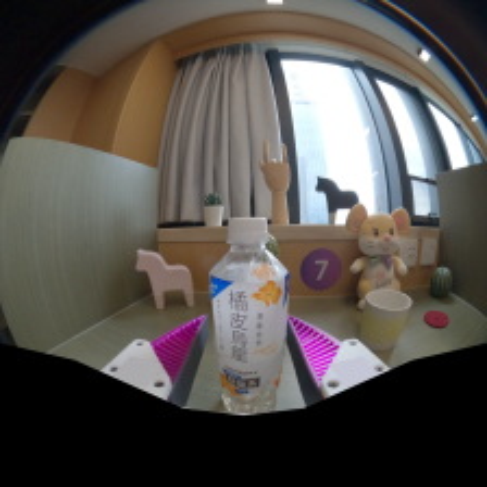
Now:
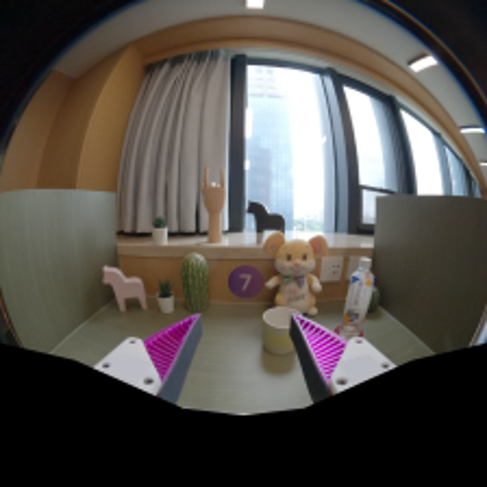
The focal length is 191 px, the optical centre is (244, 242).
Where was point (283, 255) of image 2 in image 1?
[369, 230]
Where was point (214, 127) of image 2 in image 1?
[262, 112]
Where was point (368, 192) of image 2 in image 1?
[416, 182]
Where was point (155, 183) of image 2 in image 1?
[202, 169]
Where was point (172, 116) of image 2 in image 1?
[216, 102]
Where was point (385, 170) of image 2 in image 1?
[425, 162]
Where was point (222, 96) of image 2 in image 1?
[265, 84]
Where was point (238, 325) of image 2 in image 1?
[319, 321]
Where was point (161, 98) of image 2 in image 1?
[201, 87]
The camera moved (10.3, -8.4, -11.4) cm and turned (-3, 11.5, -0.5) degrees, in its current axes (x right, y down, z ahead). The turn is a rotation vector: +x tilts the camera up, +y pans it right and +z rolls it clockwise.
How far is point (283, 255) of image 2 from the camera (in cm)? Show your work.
Same point in image 1: (369, 230)
Lens distortion: too large to triangulate
Depth by eye ≈ 54.0 cm
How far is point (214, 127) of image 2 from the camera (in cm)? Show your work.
Same point in image 1: (262, 112)
Lens distortion: too large to triangulate
Depth by eye ≈ 87.8 cm
